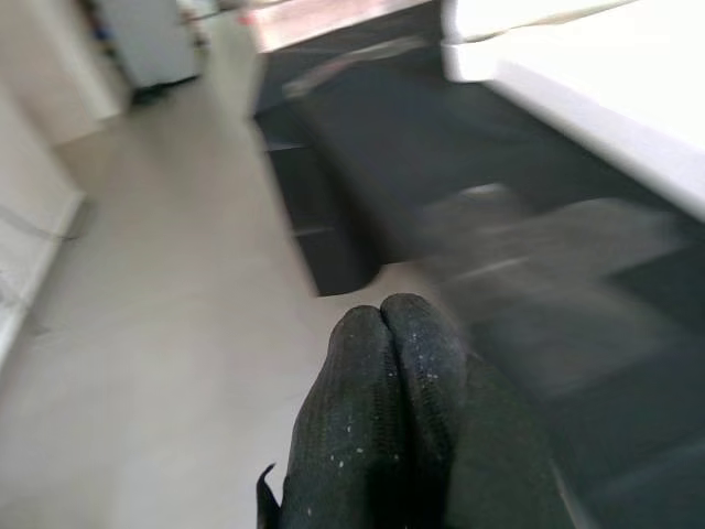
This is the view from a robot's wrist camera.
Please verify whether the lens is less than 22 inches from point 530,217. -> Yes
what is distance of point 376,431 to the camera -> 2.4 inches
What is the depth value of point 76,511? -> 34.2 inches
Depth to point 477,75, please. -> 15.5 inches
